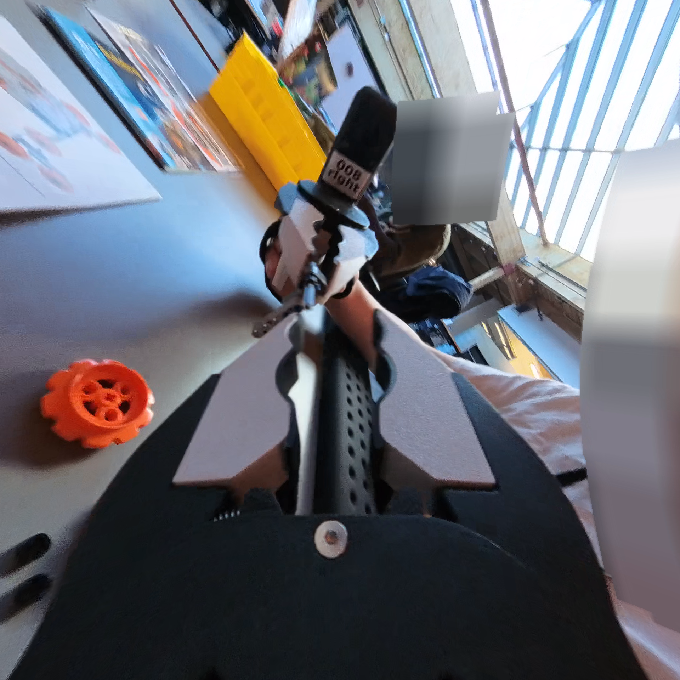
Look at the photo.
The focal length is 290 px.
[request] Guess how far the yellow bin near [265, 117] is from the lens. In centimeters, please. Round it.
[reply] 49 centimeters
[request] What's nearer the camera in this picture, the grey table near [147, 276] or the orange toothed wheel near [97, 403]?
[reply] The orange toothed wheel
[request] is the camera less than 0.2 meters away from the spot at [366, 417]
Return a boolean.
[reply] False
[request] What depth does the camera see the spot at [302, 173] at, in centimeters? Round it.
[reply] 53 centimeters
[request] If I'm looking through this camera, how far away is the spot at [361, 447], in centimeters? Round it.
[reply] 29 centimeters
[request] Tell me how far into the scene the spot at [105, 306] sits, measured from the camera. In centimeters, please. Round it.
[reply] 15 centimeters
